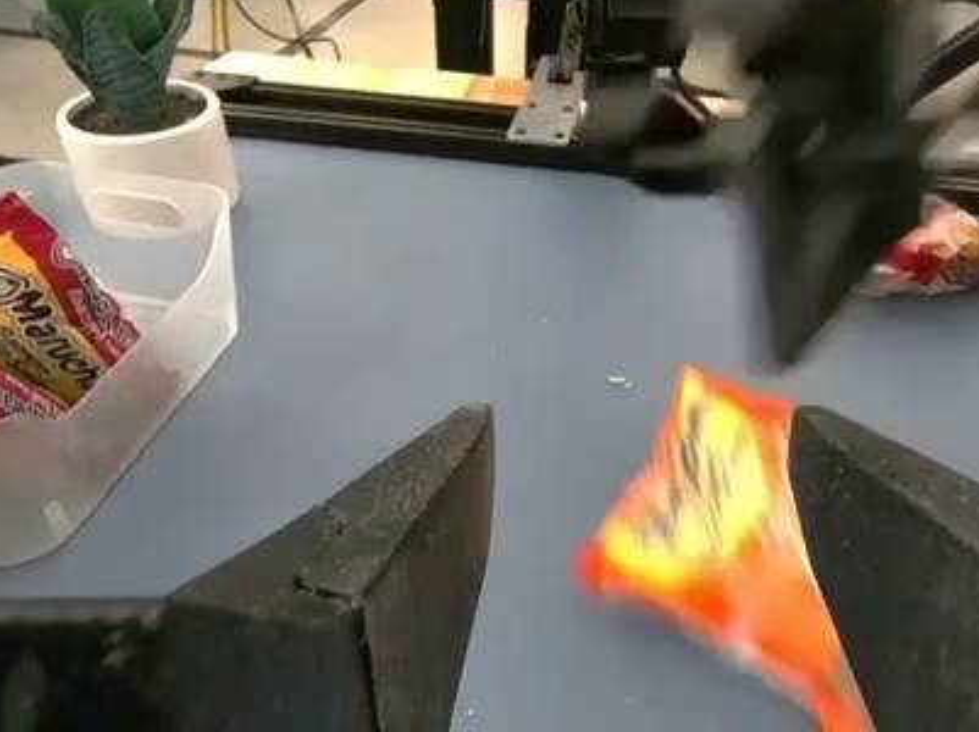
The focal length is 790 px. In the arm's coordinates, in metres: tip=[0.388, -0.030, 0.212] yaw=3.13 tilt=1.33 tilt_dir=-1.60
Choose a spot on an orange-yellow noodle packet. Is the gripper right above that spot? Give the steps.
Orange-yellow noodle packet: pixel (726, 525)
Spot straight below the gripper: below the image
Gap right in the image ~ 0.063 m
Gap up in the image ~ 0.132 m
Image right, in the arm's axes = (cos(yaw), sin(yaw)) = (cos(3.13), sin(3.13)) = (-1.000, 0.012)
Image up, in the arm's axes = (-sin(yaw), cos(yaw)) = (-0.012, -1.000)
Move = gap right * image right + gap up * image up = 0.063 * (-1.000, 0.012) + 0.132 * (-0.012, -1.000) = (-0.065, -0.131) m
Target = tip + move = (0.388, -0.030) + (-0.065, -0.131) = (0.323, -0.161) m
Distance to move = sqrt((-0.065)**2 + (-0.131)**2) = 0.146 m
Lined up (within 0.02 m)? 0.146 >= 0.02, so no
